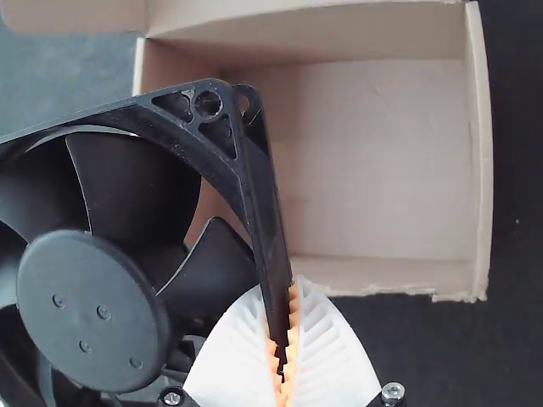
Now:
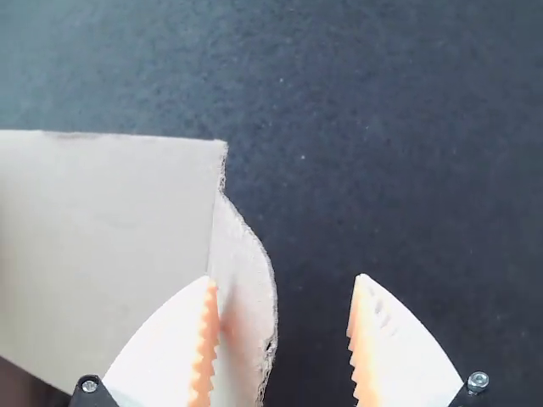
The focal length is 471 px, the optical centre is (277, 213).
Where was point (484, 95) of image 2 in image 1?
out of view
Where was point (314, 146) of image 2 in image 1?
out of view
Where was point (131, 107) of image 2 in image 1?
out of view
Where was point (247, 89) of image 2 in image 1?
out of view
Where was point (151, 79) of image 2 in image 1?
out of view
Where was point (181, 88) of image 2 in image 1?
out of view
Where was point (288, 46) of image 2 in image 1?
out of view
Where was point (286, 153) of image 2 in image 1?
out of view
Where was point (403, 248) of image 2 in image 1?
out of view
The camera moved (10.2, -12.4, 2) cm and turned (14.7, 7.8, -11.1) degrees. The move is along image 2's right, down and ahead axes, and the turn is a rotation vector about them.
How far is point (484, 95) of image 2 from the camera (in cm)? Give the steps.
In image 1: out of view, so can't triangulate
Depth by eye: about 28.1 cm
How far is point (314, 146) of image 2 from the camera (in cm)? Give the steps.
In image 1: out of view, so can't triangulate
Depth by eye: about 29.9 cm
